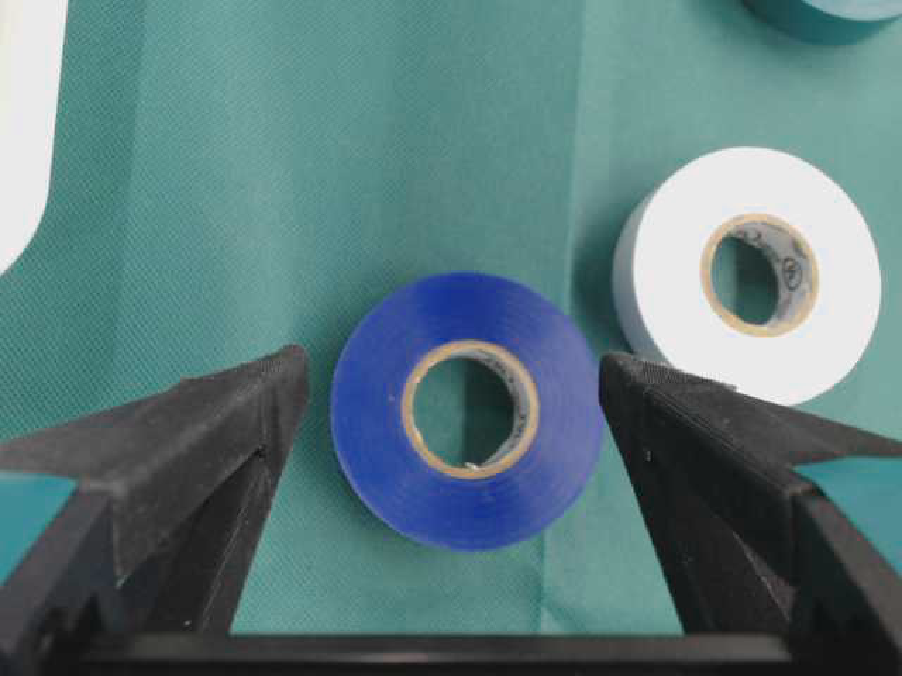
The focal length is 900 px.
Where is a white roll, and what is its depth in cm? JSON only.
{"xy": [758, 196], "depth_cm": 25.3}
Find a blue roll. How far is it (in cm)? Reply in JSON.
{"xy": [471, 316], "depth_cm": 23.3}
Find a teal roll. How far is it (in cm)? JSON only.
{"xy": [806, 24], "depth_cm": 27.9}
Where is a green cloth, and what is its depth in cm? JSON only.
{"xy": [271, 162], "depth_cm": 25.0}
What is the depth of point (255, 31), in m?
0.255
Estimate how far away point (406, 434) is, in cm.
22.5
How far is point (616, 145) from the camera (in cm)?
26.9
